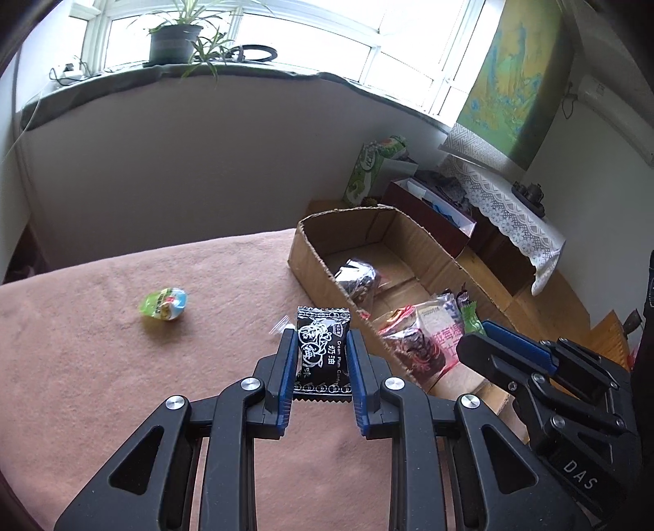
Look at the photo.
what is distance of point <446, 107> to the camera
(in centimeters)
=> Looks like 157.3 cm.
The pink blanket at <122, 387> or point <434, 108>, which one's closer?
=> The pink blanket at <122, 387>, by the look of it.
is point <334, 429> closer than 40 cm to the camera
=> Yes
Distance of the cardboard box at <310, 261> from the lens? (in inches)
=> 9.1 in, roughly.
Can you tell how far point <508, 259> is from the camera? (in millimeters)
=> Estimated at 1141 mm.
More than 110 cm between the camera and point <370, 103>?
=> No
